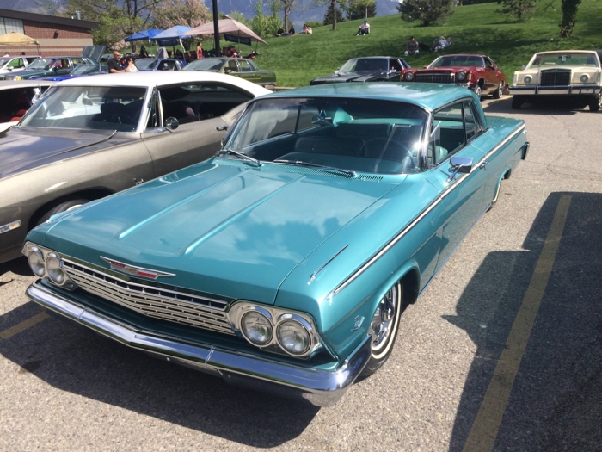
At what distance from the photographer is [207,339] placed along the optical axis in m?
2.40

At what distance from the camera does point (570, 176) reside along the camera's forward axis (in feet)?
22.3

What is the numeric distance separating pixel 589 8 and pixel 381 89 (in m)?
41.6

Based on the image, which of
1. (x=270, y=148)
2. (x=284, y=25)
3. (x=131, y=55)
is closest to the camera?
(x=270, y=148)

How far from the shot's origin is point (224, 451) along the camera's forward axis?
2379 millimetres

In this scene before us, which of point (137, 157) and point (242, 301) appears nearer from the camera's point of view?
point (242, 301)

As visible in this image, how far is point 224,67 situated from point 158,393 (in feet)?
46.5

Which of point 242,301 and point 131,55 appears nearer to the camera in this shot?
point 242,301

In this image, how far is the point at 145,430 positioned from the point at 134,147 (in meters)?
3.00

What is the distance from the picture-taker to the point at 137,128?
5.01 meters

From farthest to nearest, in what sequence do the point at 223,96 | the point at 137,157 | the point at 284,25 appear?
the point at 284,25
the point at 223,96
the point at 137,157

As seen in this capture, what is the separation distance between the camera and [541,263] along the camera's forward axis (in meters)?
4.25

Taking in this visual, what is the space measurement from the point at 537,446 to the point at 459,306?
135 centimetres

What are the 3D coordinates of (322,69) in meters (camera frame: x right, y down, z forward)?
(1.14, -8.49, 27.88)

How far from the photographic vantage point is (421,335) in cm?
329

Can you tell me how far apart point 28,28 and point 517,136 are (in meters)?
44.8

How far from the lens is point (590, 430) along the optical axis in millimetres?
2439

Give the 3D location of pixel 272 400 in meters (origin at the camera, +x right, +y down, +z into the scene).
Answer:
(-0.15, 0.93, 2.73)

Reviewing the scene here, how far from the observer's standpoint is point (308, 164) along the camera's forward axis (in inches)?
138

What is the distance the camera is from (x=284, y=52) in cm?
3531

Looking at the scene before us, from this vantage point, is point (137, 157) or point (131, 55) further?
point (131, 55)

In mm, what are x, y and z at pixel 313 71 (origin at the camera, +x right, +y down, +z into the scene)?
(665, -8250, 27375)

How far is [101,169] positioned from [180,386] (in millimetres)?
2365
